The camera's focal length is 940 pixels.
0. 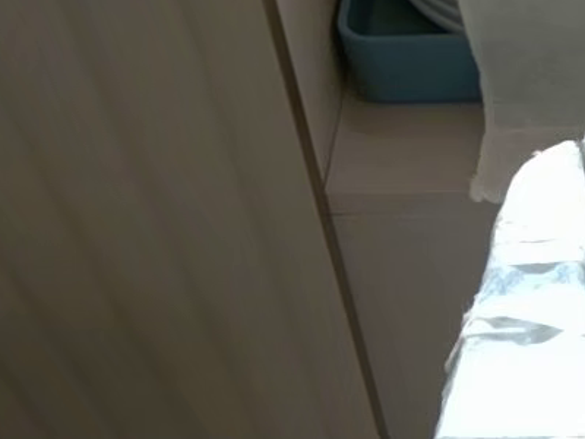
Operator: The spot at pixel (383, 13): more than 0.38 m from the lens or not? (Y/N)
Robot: Y.
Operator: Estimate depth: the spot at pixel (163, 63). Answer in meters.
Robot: I'd estimate 0.387 m.
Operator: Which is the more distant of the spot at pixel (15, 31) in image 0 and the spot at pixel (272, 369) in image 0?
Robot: The spot at pixel (272, 369) in image 0 is the farther one.
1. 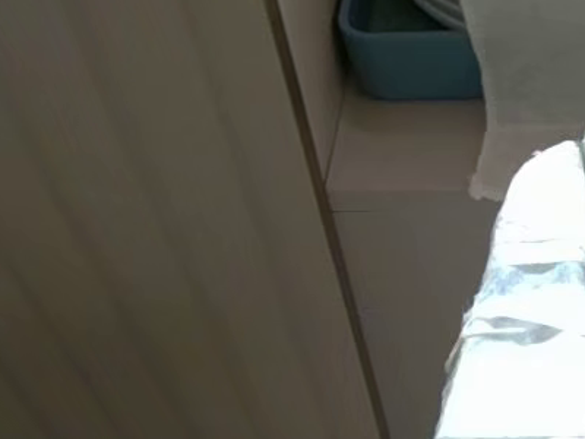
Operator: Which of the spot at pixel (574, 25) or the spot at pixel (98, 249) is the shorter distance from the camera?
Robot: I'd say the spot at pixel (574, 25).
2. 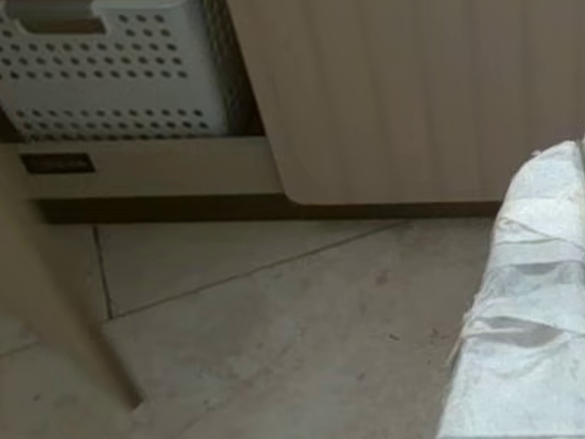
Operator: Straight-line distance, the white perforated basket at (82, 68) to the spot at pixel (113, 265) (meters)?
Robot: The distance is about 0.213 m.
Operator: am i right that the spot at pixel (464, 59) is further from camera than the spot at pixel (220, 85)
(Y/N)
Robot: N.
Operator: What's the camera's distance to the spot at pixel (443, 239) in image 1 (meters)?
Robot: It's 0.454 m away.
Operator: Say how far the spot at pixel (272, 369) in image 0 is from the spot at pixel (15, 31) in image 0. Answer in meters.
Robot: It comes to 0.236 m.
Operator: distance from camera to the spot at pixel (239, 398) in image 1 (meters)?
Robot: 0.569 m from the camera.
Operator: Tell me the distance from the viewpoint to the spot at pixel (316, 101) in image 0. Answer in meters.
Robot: That's 0.431 m.
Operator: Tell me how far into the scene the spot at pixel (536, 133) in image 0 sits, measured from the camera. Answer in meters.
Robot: About 0.431 m from the camera.
